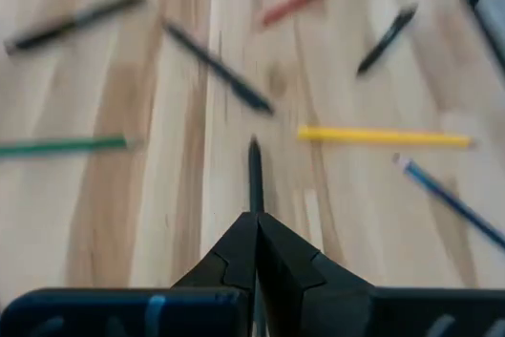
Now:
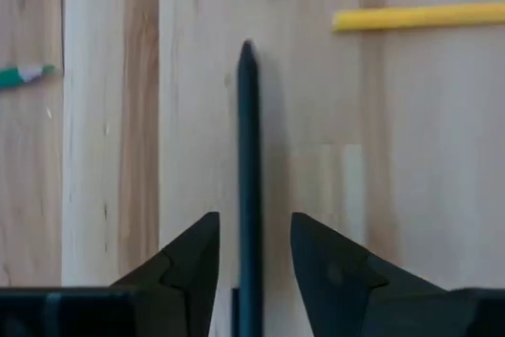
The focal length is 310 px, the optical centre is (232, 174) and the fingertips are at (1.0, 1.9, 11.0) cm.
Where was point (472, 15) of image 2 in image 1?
[363, 136]
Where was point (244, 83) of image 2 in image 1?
[253, 155]
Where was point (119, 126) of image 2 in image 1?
[180, 174]
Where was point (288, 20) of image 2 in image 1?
[273, 129]
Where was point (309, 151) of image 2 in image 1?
[287, 194]
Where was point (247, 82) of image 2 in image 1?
[254, 155]
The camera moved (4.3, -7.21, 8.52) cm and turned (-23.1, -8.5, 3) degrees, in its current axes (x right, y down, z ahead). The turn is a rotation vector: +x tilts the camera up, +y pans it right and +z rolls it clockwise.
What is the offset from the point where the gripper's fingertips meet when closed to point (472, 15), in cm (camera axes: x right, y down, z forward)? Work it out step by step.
Same point in image 1: (363, 136)
Lens distortion: small
Corrected for the turn = (363, 136) rotated by (23.1, 8.5, -3) degrees = (443, -27)
Shift in y = -27 - 15 = -42 px
Pixels from centre = -27 - 174 = -201 px
Depth = (focal length * move down - pixels from centre * move ahead) / shift = (310 * (-7.21) - (-201) * 8.52) / (-42) = (-2235.1 - (-1712.52)) / (-42) = -522.58 / (-42) = 12.4 cm
Right of the camera = (x - centre x) * depth / focal length = (472 - 232) * 12.4 / 310 = 9.6 cm
Down from the camera = (y - centre y) * depth / focal length = (15 - 174) * 12.4 / 310 = -6.4 cm
From the fingertips = (right, down, depth) - fingertips = (9.6, -6.4, 12.4) - (1.0, 1.9, 11.0) = (8.6, -8.3, 1.4) cm
Between the fingers? no
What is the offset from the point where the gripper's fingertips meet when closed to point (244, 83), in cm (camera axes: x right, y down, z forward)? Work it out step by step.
Same point in image 1: (253, 155)
Lens distortion: small
Corrected for the turn = (253, 155) rotated by (23.1, 8.5, -3) degrees = (301, 14)
Shift in y = 14 - 83 = -69 px
Pixels from centre = 14 - 174 = -160 px
Depth = (focal length * move down - pixels from centre * move ahead) / shift = (310 * (-7.21) - (-160) * 8.52) / (-69) = (-2235.1 - (-1363.2)) / (-69) = -871.9 / (-69) = 12.6 cm
Right of the camera = (x - centre x) * depth / focal length = (244 - 232) * 12.6 / 310 = 0.5 cm
Down from the camera = (y - centre y) * depth / focal length = (83 - 174) * 12.6 / 310 = -3.7 cm
From the fingertips = (right, down, depth) - fingertips = (0.5, -3.7, 12.6) - (1.0, 1.9, 11.0) = (-0.5, -5.6, 1.6) cm
Between the fingers? no
